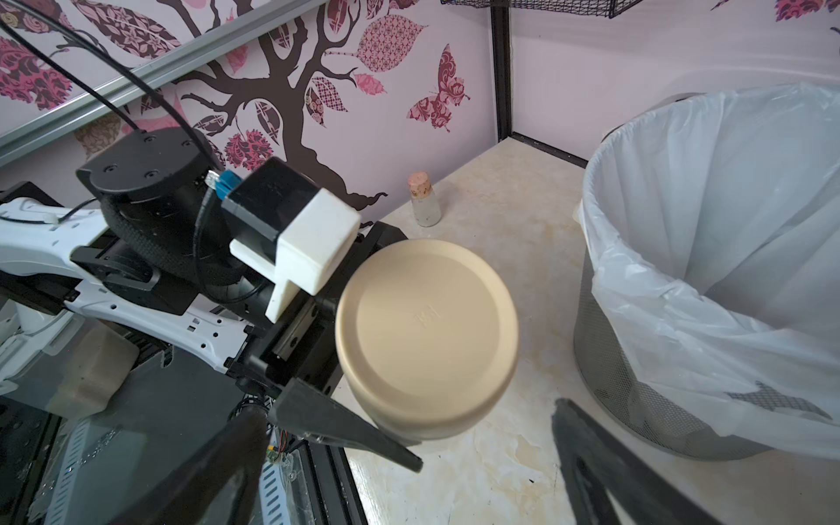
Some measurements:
Identify the corked bottle and give its position relative to the camera as x, y, z in metres, using the axes x right, y down, z forward.
(0.033, -0.106, 0.654)
Using a camera-centered coordinate system with x right, y down, z forward, where is the beige lid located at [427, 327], in metres?
(0.008, 0.030, 0.129)
